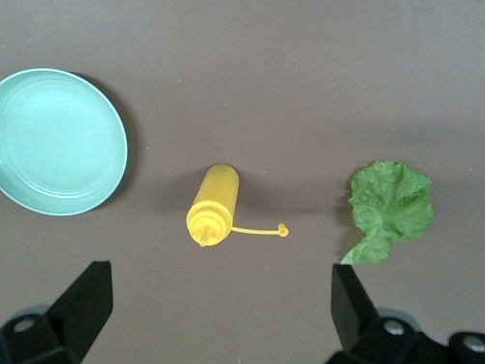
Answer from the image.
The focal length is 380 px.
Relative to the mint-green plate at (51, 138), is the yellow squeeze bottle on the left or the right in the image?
right
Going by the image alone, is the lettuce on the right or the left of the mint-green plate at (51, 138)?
right
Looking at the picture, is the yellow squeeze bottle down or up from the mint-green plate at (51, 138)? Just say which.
down
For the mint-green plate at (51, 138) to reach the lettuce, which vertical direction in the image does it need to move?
down
